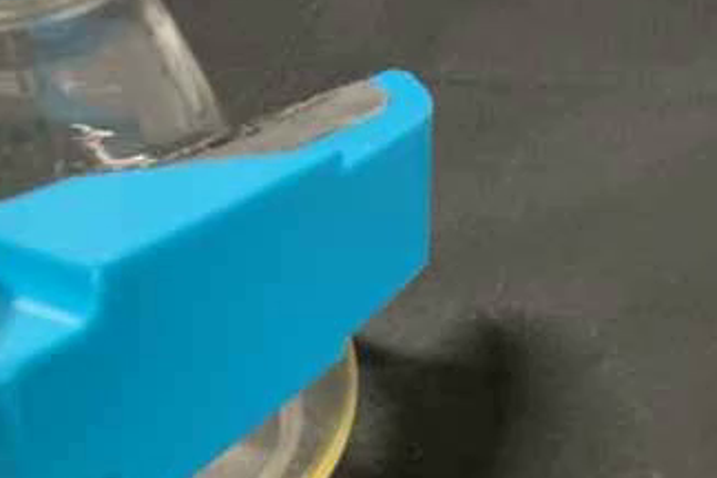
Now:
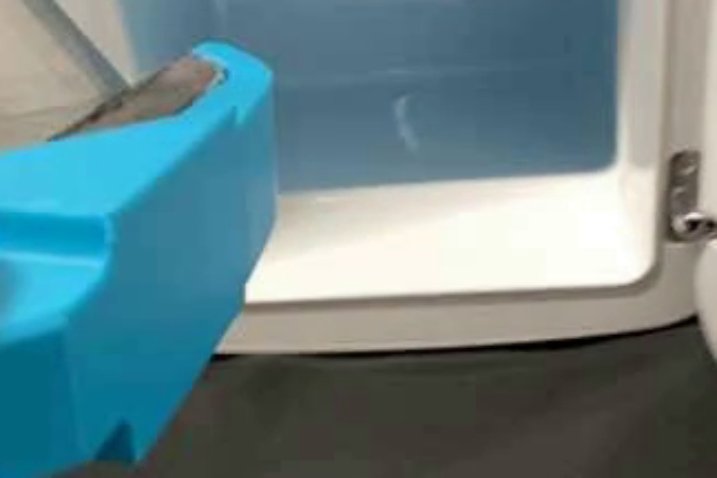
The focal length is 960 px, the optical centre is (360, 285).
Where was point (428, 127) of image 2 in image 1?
out of view
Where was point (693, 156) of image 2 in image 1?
out of view
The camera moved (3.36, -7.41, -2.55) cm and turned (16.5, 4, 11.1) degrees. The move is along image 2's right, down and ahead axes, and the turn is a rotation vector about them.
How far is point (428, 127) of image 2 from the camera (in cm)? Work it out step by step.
Match in image 1: out of view, so can't triangulate
Depth by eye ≈ 47.4 cm
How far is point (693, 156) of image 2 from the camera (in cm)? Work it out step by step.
Match in image 1: out of view, so can't triangulate
Depth by eye ≈ 31.0 cm
